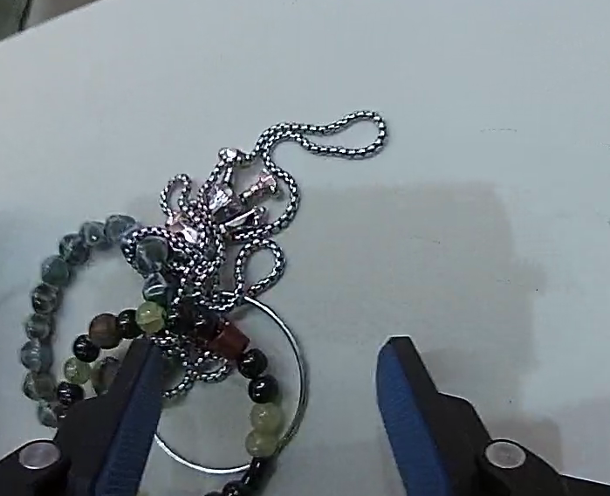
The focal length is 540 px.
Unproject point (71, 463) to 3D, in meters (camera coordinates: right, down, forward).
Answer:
(-0.036, 0.034, 0.074)

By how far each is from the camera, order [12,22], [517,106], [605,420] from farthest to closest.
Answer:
[12,22], [517,106], [605,420]

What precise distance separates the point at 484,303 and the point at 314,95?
7.6 centimetres

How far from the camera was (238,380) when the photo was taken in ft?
0.457

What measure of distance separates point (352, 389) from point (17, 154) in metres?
0.144

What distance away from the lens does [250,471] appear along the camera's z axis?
128 mm

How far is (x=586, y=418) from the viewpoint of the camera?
0.378 feet

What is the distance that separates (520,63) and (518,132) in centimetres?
2.2

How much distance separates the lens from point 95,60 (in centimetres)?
17.9

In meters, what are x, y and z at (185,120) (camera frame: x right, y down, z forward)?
(-0.037, -0.040, 0.162)

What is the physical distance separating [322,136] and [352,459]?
88mm

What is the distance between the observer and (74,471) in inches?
2.86

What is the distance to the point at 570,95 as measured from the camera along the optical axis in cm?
13.5

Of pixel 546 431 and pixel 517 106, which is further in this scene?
pixel 517 106

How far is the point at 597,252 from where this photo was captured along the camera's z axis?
0.124 metres

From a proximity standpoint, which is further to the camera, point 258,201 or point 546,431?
point 258,201

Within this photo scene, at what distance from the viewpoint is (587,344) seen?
0.392 ft

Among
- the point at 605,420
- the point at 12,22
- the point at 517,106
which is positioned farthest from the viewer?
the point at 12,22

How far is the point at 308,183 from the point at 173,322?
5.3 centimetres

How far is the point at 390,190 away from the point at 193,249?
56 millimetres

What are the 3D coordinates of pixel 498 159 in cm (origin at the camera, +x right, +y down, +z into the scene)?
(5.2, -2.3, 13.6)

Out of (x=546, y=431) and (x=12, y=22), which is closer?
(x=546, y=431)

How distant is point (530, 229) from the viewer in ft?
0.427
